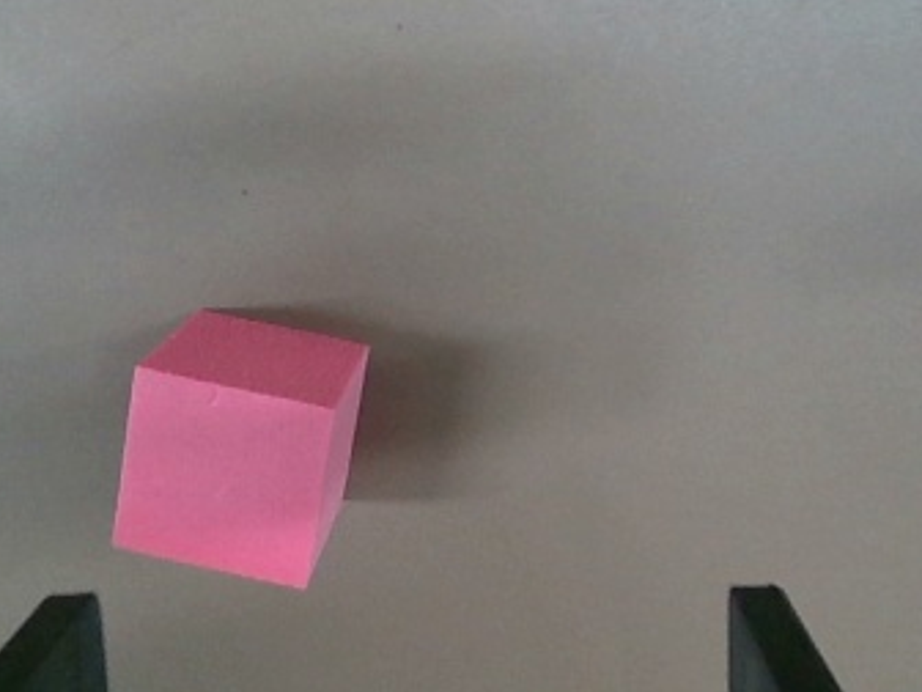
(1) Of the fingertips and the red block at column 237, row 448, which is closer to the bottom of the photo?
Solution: the fingertips
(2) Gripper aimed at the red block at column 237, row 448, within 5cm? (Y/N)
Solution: N
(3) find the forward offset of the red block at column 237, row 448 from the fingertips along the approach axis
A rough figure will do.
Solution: 15cm
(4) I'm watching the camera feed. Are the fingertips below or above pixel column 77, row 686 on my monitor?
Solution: above
